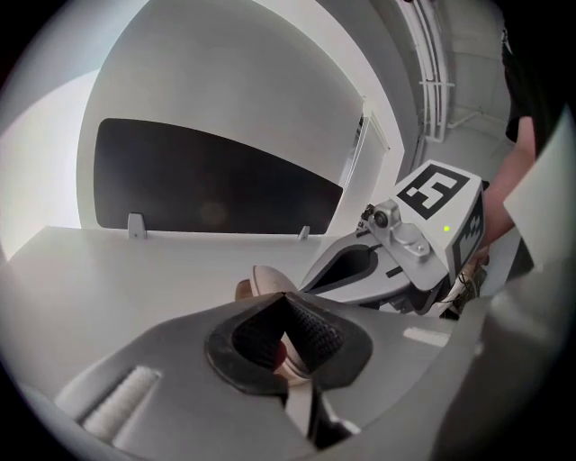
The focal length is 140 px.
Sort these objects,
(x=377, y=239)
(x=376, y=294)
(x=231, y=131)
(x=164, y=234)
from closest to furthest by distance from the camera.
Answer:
(x=376, y=294) → (x=377, y=239) → (x=164, y=234) → (x=231, y=131)

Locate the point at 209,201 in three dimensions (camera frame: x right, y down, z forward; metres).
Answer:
(-0.179, -0.064, 0.289)

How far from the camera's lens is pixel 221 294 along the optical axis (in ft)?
0.648

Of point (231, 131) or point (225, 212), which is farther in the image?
point (231, 131)

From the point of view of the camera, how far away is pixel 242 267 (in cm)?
27.5

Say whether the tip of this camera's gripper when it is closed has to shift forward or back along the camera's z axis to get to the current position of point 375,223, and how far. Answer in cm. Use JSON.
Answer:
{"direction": "forward", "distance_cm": 2.2}

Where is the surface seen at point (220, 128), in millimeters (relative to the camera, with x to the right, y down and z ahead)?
(-214, -330, 361)

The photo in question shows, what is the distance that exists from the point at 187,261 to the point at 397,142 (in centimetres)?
188.4

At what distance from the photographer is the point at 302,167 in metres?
0.635

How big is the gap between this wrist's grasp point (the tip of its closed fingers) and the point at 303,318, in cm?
3.1

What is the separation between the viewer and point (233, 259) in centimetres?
28.8

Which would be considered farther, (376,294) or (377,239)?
(377,239)

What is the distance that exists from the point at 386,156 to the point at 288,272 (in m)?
1.802

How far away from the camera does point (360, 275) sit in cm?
11.1

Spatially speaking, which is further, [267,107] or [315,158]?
[315,158]

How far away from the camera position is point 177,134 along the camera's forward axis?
0.190m

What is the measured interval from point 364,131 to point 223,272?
1.297 meters

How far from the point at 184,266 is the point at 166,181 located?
0.176m

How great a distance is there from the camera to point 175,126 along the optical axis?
7.08 inches

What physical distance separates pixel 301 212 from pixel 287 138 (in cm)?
33.7

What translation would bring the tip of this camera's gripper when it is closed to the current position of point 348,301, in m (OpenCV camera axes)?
(0.045, 0.008, -0.009)

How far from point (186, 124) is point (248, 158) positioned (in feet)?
0.840

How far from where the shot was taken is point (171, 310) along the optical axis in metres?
0.137

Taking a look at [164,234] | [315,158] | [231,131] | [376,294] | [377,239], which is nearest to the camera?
[376,294]

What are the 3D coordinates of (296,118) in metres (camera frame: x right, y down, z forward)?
(0.045, -0.483, 0.498)

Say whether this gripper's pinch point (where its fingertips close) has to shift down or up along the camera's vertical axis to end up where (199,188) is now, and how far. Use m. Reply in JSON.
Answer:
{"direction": "up", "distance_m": 0.142}

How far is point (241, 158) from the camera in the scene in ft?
0.944
